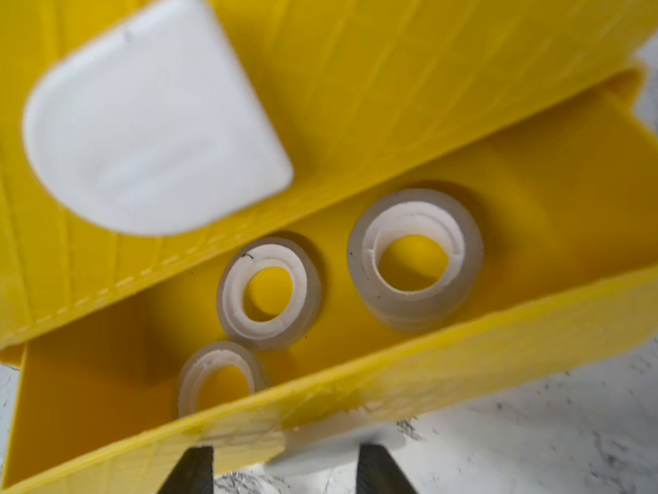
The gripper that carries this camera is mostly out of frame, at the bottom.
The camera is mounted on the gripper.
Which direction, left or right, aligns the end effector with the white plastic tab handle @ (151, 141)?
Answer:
left
